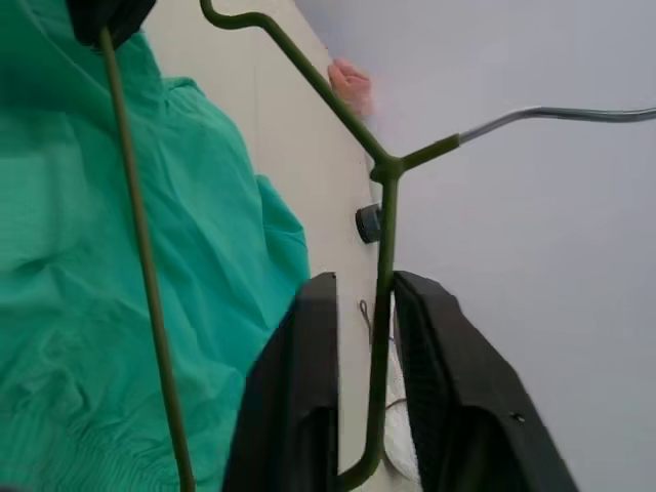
1. Can you tell how far the point at [191, 195] is from the camera, in mm? No need to be exact. Return JSON.
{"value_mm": 266}
2. The point at [333, 297] — depth, in mm? No need to be exact. Return JSON.
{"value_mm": 82}
3. Please verify whether the lens is less than 100 mm from the point at [23, 106]. Return JSON.
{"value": false}
4. Out of the point at [76, 81] and the point at [267, 365], which is closer in? Return JSON.
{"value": "point at [267, 365]"}
5. How far is the point at [15, 300] from where the picture was taken, in mm? No need to be exact. Return JSON.
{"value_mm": 146}
6. Range to the point at [15, 197], in mm? No need to be exact. Return JSON.
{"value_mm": 157}
7. I'm wondering how far the point at [191, 195] is from the point at [267, 365]. (in mm) No need to be exact. Return JSON.
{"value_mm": 219}
